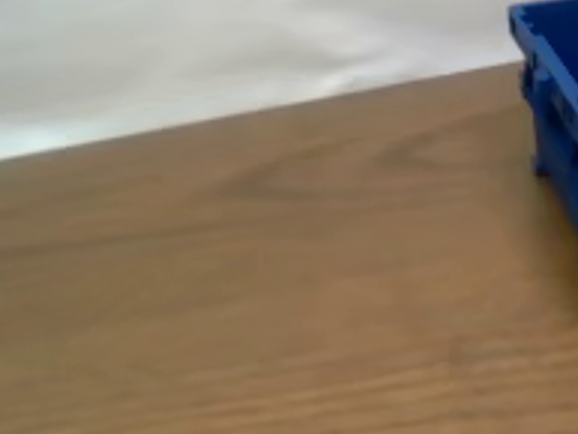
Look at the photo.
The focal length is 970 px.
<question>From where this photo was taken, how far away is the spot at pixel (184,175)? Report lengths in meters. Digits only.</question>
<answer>0.576</answer>
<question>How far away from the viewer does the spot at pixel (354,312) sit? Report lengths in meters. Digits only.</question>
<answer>0.424</answer>
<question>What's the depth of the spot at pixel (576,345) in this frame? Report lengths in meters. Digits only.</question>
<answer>0.372</answer>
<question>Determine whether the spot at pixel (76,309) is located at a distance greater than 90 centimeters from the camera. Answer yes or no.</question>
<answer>no</answer>
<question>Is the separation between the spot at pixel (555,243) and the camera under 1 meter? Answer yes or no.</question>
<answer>yes</answer>
